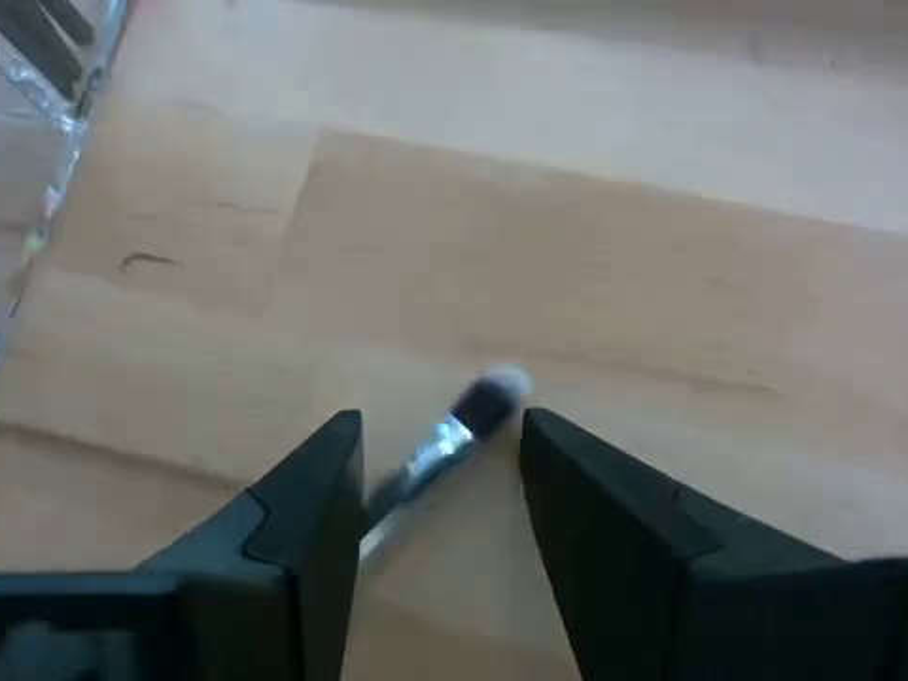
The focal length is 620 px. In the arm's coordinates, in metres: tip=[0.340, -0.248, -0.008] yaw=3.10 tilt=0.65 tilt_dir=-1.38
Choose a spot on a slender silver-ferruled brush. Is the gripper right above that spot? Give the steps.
Slender silver-ferruled brush: at (488, 403)
Where the gripper would land: (454, 439)
Offset right in the picture ≈ 0.007 m
Offset up in the picture ≈ 0.006 m
Picture right, in the arm's axes = (cos(yaw), sin(yaw)) = (cos(3.10), sin(3.10)) = (-0.999, 0.042)
Picture up, in the arm's axes = (-sin(yaw), cos(yaw)) = (-0.042, -0.999)
Move = offset right × picture right + offset up × picture up = 0.007 × (-0.999, 0.042) + 0.006 × (-0.042, -0.999) = (-0.007, -0.006) m
Target = tip + move = (0.340, -0.248) + (-0.007, -0.006) = (0.333, -0.254) m
Length of the move = √((-0.007)² + (-0.006)²) = 0.009 m
Lined up (within 0.02 m)? 0.009 < 0.02, so yes
